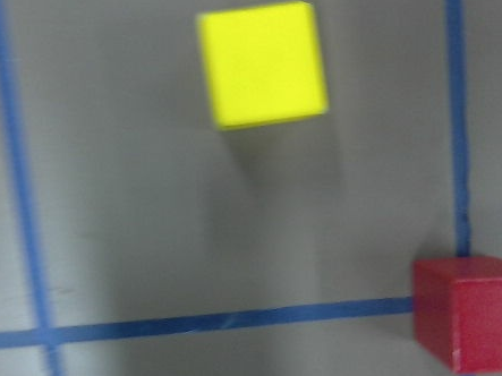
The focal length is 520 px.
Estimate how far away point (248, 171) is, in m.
0.34
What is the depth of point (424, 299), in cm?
34.0
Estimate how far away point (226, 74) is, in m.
0.28
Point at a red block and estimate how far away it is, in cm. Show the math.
Pixel: (481, 306)
Opposite edges: (481, 257), (481, 372)
Apparent span = 372 - 257 = 115 px
Real span ~ 7.3 cm
Distance = focal length * real span / apparent span = 520 * 7.3 / 115 = 33.0 cm
